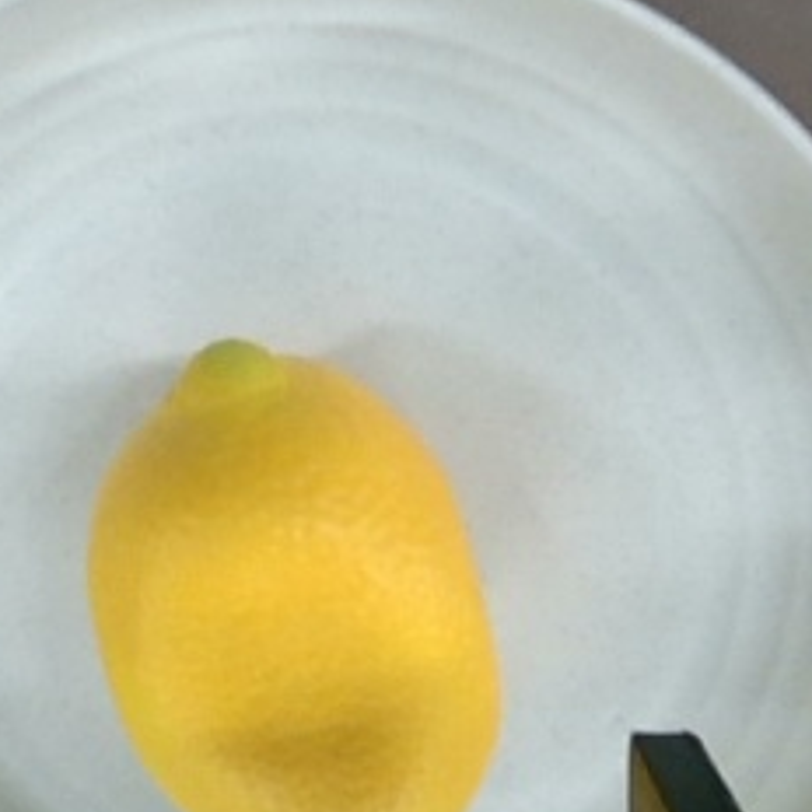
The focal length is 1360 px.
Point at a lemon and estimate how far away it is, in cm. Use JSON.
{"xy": [292, 628], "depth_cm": 19.6}
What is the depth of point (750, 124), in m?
0.214
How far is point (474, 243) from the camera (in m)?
0.235
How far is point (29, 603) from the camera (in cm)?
25.3
